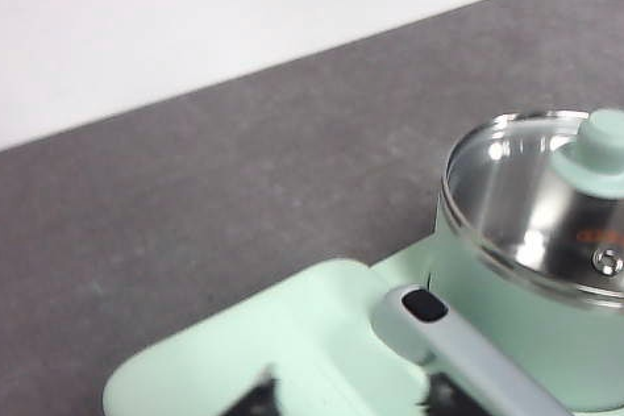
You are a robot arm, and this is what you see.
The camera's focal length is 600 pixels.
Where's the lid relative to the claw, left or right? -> Right.
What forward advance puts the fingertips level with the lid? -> 7.8 in.
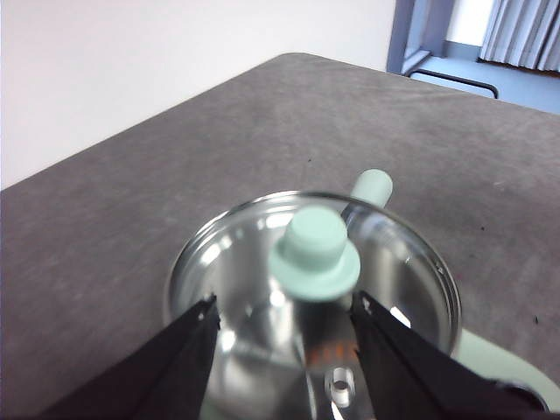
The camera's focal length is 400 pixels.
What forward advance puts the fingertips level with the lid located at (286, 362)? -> 2.9 in.
